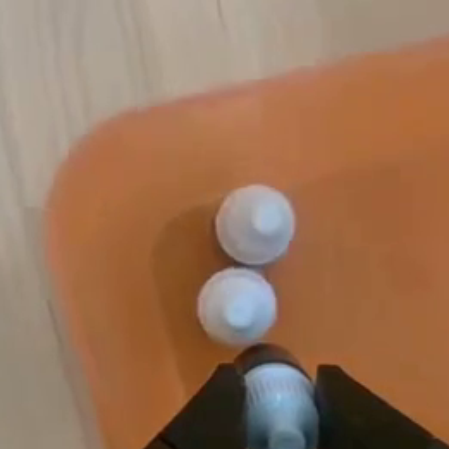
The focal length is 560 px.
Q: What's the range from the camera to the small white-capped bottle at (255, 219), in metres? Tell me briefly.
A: In this image, the depth of the small white-capped bottle at (255, 219) is roughly 0.134 m.
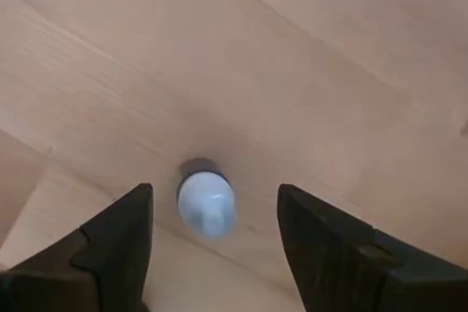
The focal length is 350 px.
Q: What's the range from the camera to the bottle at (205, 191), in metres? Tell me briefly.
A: In this image, the depth of the bottle at (205, 191) is roughly 0.123 m.
